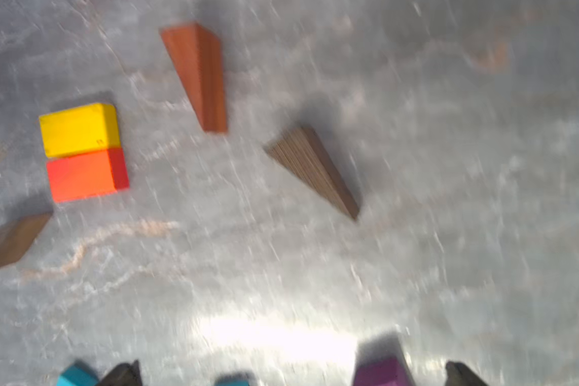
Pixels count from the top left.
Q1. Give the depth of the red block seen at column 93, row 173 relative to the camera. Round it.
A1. 10 inches.

